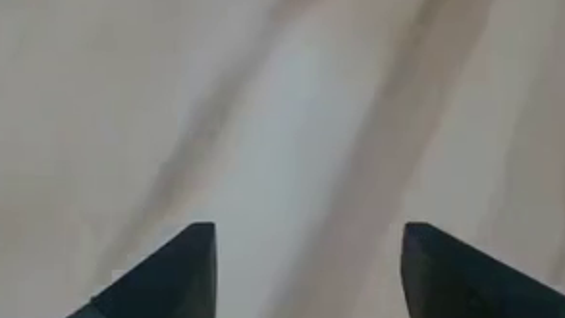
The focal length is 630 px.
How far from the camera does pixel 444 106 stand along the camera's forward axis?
0.21 m

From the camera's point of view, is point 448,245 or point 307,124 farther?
point 307,124

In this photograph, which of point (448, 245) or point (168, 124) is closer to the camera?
point (448, 245)

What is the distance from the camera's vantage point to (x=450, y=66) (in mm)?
219

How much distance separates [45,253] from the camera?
176 mm

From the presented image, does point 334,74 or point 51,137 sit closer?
point 51,137

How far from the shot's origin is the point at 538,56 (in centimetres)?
22.4

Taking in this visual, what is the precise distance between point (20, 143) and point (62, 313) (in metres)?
0.06

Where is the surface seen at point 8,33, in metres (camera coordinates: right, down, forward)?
(-0.094, -0.043, 0.208)

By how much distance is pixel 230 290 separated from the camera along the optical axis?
0.579 feet

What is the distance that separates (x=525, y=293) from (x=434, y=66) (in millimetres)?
150

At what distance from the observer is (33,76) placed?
0.20 metres

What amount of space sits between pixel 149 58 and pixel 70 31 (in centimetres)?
3.0

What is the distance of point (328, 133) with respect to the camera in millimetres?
202

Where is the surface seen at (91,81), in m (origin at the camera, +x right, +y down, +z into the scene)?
(-0.063, -0.025, 0.202)

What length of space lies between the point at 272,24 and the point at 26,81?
0.09 metres

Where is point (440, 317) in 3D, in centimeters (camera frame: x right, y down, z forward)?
(2.3, 2.3, 9.1)

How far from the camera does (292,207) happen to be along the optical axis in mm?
190

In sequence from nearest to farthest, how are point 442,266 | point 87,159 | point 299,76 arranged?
point 442,266 < point 87,159 < point 299,76

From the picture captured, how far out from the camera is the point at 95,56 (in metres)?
0.21

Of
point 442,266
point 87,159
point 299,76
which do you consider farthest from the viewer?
point 299,76

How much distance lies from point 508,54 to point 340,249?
97 millimetres

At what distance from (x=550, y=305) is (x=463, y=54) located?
159 millimetres
